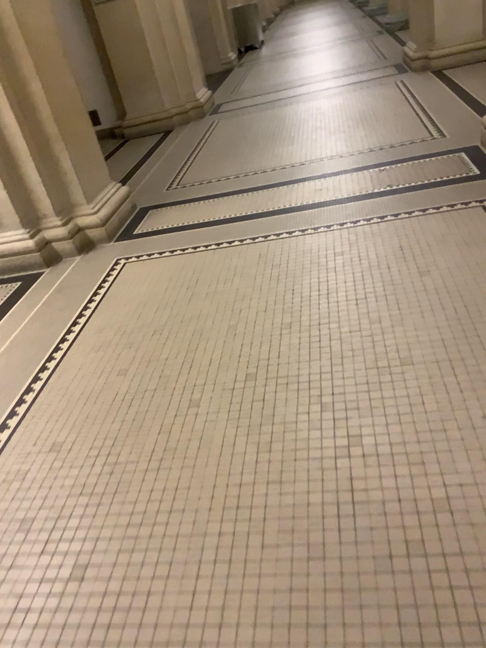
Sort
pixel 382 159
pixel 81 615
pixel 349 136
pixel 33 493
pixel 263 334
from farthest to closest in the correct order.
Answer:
pixel 349 136 > pixel 382 159 > pixel 263 334 > pixel 33 493 > pixel 81 615

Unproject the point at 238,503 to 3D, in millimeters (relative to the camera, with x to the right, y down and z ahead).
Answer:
(-12, 580, 1653)

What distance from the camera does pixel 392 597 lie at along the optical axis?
4.28 feet

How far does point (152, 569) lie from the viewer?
1521 millimetres

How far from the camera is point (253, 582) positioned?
142cm

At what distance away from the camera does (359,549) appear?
143cm

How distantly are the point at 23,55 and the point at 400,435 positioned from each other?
3208 mm

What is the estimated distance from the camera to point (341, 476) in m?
1.65

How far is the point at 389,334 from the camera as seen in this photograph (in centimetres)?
222

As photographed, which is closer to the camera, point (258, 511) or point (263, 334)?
point (258, 511)

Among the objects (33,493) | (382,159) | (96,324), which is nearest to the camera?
(33,493)

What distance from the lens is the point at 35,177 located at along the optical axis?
367 centimetres

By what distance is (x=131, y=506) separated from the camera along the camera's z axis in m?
1.74

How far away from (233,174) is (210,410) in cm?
311

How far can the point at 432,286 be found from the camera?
2449 millimetres

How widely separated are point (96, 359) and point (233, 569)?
4.54ft

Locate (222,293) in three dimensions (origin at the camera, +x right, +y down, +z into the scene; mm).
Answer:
(-102, -126, 2865)

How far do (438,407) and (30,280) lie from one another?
2.90 meters

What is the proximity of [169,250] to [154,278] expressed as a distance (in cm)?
39

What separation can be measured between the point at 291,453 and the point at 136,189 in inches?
145

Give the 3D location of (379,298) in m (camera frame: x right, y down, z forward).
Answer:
(0.64, -0.09, 2.47)

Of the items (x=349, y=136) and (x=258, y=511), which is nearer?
(x=258, y=511)

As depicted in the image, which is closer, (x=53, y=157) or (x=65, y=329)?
(x=65, y=329)
